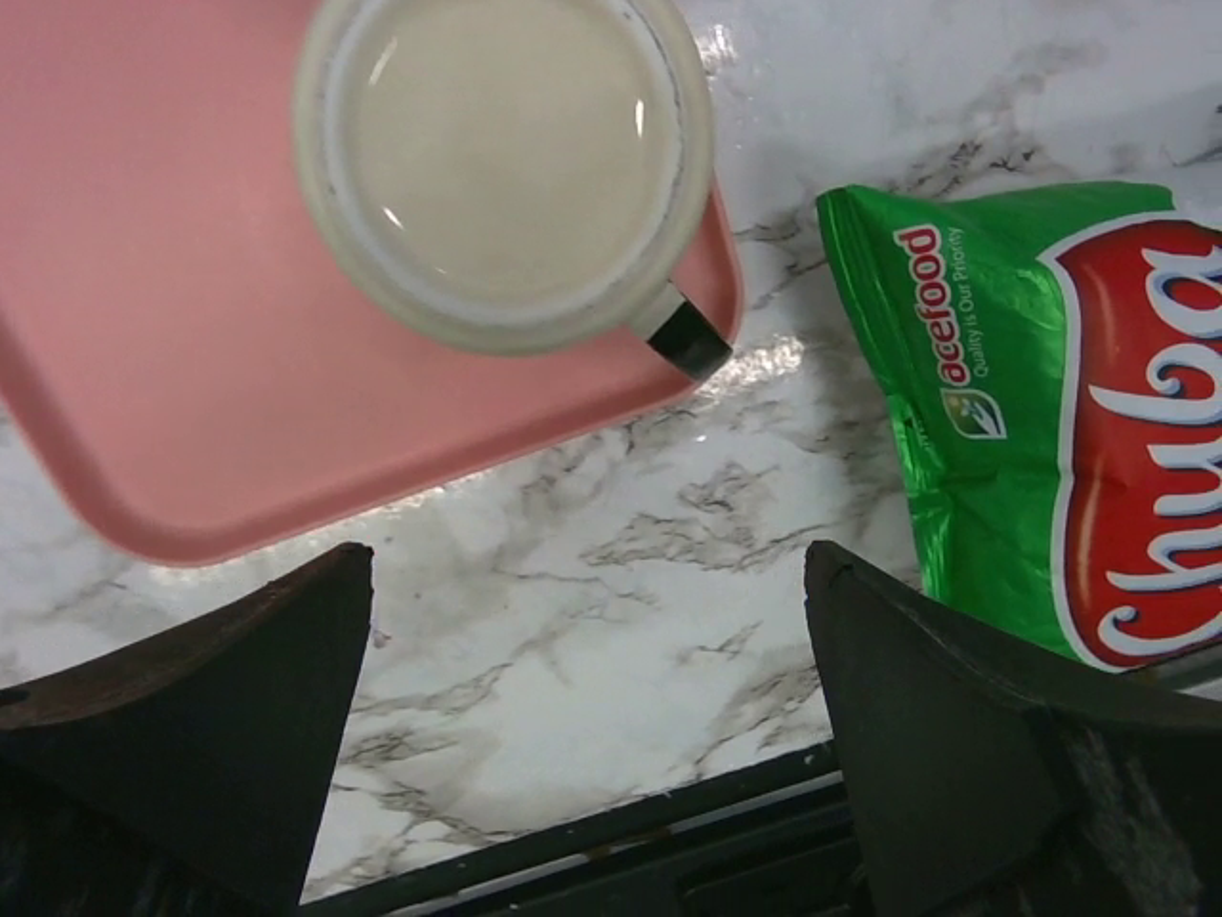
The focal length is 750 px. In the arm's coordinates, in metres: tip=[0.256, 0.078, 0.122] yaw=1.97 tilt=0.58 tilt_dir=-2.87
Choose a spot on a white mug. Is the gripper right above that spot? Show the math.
White mug: at (501, 163)
Where the gripper would land: (570, 431)
Error right in the picture ≈ -0.014 m
Error up in the picture ≈ 0.075 m
Picture right, in the arm's axes = (cos(yaw), sin(yaw)) = (cos(1.97), sin(1.97)) = (-0.389, 0.921)
Picture up, in the arm's axes = (-sin(yaw), cos(yaw)) = (-0.921, -0.389)
Move = error right × picture right + error up × picture up = -0.014 × (-0.389, 0.921) + 0.075 × (-0.921, -0.389) = (-0.064, -0.042) m
New position = tip + move = (0.256, 0.078) + (-0.064, -0.042) = (0.192, 0.036) m
Distance to move = √((-0.064)² + (-0.042)²) = 0.077 m
Lined up (within 0.02 m)? 0.077 ≥ 0.02, so no
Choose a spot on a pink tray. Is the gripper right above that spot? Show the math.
Pink tray: at (174, 344)
Where the gripper would land: (570, 431)
Error right in the picture ≈ -0.120 m
Error up in the picture ≈ 0.031 m
Picture right, in the arm's axes = (cos(yaw), sin(yaw)) = (cos(1.97), sin(1.97)) = (-0.389, 0.921)
Picture up, in the arm's axes = (-sin(yaw), cos(yaw)) = (-0.921, -0.389)
Move = error right × picture right + error up × picture up = -0.120 × (-0.389, 0.921) + 0.031 × (-0.921, -0.389) = (0.018, -0.123) m
New position = tip + move = (0.256, 0.078) + (0.018, -0.123) = (0.274, -0.045) m
Distance to move = √(0.018² + (-0.123)²) = 0.124 m
Lined up (within 0.02 m)? 0.124 ≥ 0.02, so no
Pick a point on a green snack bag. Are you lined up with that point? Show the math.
Green snack bag: at (1032, 440)
Where the gripper would land: (570, 431)
Error right in the picture ≈ 0.118 m
Error up in the picture ≈ 0.010 m
Picture right, in the arm's axes = (cos(yaw), sin(yaw)) = (cos(1.97), sin(1.97)) = (-0.389, 0.921)
Picture up, in the arm's axes = (-sin(yaw), cos(yaw)) = (-0.921, -0.389)
Move = error right × picture right + error up × picture up = 0.118 × (-0.389, 0.921) + 0.010 × (-0.921, -0.389) = (-0.055, 0.105) m
New position = tip + move = (0.256, 0.078) + (-0.055, 0.105) = (0.201, 0.183) m
Distance to move = √((-0.055)² + 0.105²) = 0.119 m
Lined up (within 0.02 m)? 0.119 ≥ 0.02, so no
